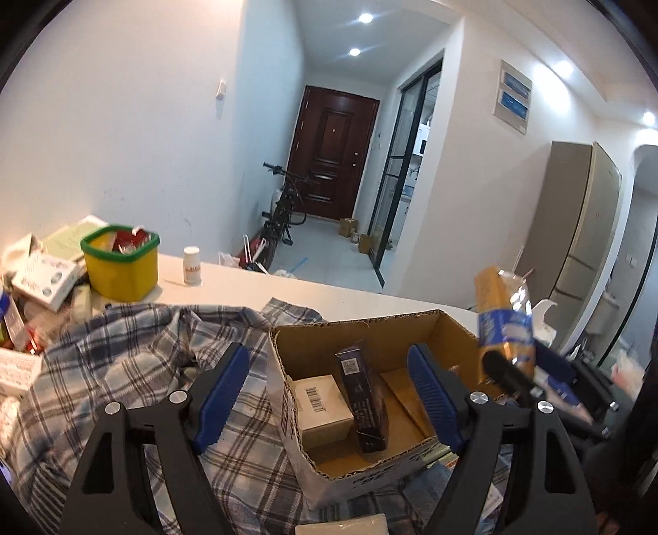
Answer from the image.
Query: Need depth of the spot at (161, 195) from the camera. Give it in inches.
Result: 30.3 in
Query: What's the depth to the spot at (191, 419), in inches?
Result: 2.5 in
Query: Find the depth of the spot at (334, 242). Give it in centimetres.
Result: 319.9 cm
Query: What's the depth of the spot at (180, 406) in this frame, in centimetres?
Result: 6.5 cm
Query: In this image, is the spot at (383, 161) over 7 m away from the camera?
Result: Nope
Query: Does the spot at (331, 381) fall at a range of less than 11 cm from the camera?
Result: Nope
